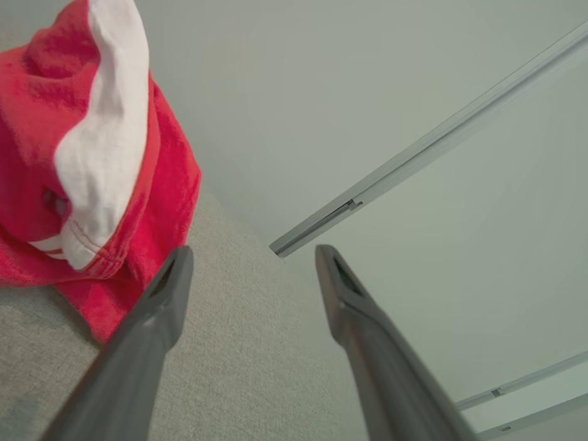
| farthest of the spot at pixel (9,59) and the spot at pixel (262,387) | spot at pixel (262,387) |
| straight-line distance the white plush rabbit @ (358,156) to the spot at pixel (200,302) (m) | not found |
| estimated 3D distance, the garment @ (17,156) to the spot at pixel (437,62) (m) | 0.739 |
